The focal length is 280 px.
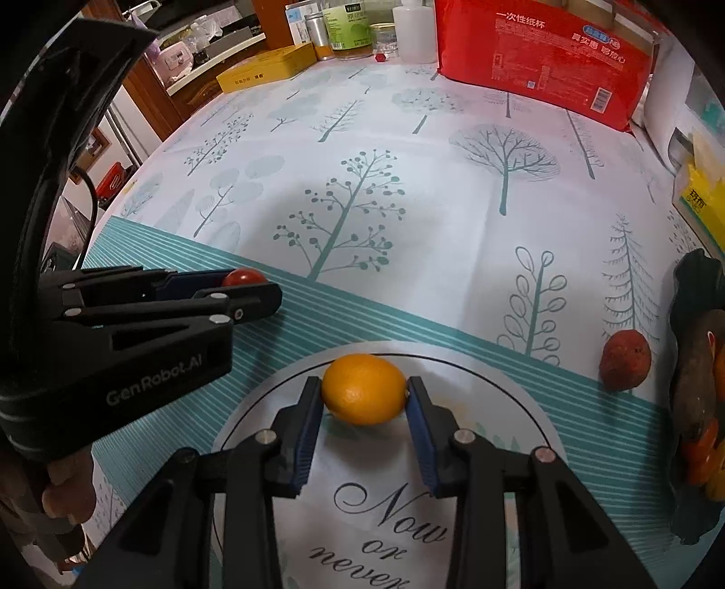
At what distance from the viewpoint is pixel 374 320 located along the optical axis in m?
0.143

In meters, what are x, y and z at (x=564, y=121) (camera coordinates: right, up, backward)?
(0.230, 0.217, -0.196)

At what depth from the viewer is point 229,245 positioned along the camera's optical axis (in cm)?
18.3

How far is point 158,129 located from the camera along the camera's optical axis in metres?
0.734

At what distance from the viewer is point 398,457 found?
115 millimetres

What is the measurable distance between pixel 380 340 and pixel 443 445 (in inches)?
2.80

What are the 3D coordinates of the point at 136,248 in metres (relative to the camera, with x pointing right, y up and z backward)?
(-0.239, 0.066, -0.214)

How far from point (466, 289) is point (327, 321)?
7.7cm

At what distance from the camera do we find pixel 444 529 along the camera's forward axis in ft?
0.317

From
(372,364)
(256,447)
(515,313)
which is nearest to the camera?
(256,447)

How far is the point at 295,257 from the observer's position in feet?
0.548

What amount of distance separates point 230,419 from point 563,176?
0.969 feet

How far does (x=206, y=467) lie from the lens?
0.062m

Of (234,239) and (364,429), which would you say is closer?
(364,429)

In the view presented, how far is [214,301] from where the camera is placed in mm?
97

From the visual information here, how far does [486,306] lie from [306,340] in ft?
0.319

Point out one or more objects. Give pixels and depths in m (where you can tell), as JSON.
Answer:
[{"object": "dark green fruit plate", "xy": [689, 290]}, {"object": "small orange", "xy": [364, 395], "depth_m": 0.103}]

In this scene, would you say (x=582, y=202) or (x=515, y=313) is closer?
(x=515, y=313)
